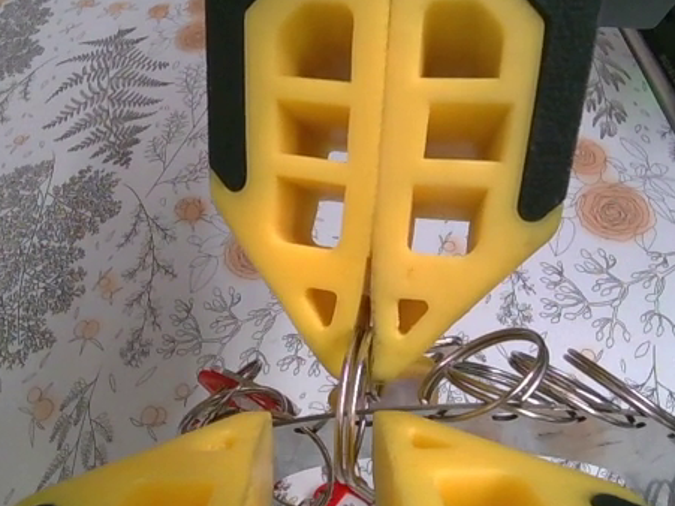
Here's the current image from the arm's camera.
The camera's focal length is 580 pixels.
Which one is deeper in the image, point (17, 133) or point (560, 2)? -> Point (17, 133)
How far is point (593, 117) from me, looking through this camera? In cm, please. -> Around 37 cm
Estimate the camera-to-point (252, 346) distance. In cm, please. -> Around 31 cm
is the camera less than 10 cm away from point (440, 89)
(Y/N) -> Y
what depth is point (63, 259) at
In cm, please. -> Around 35 cm
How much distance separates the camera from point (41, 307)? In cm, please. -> Around 34 cm
